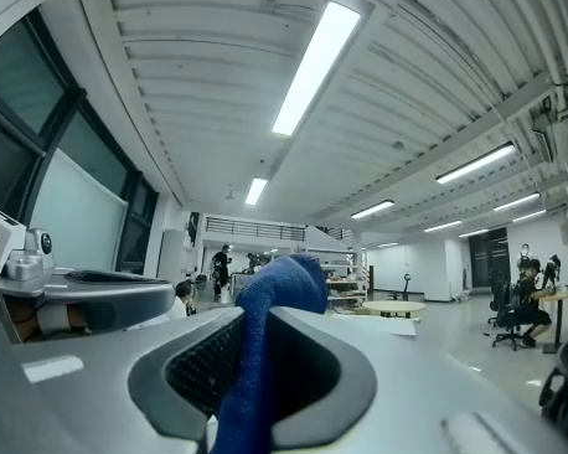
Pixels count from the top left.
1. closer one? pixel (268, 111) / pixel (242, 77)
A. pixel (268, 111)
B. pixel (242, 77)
B.
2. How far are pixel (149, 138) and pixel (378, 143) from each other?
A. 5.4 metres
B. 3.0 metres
B.
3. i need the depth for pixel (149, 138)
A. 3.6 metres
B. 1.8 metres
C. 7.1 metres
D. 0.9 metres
B.
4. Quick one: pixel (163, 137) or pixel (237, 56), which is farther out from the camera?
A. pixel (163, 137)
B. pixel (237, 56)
A.
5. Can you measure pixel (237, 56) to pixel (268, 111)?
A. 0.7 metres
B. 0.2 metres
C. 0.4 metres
A.
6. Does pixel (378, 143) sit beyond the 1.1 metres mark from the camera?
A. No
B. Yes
B.
